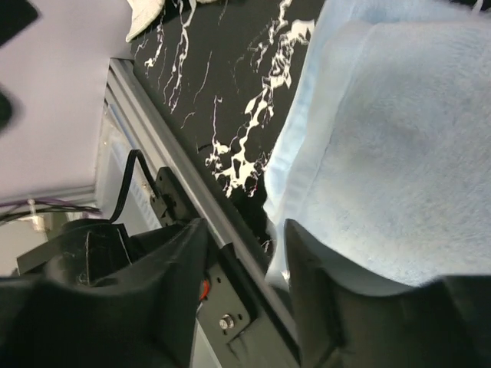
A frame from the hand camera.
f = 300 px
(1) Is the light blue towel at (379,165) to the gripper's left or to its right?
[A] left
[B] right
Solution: [B]
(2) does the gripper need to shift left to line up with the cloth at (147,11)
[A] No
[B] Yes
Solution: [B]
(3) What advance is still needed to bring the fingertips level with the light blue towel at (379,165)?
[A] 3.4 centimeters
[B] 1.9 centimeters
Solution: [A]
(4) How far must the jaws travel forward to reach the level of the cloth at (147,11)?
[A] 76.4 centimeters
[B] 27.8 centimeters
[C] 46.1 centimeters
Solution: [B]
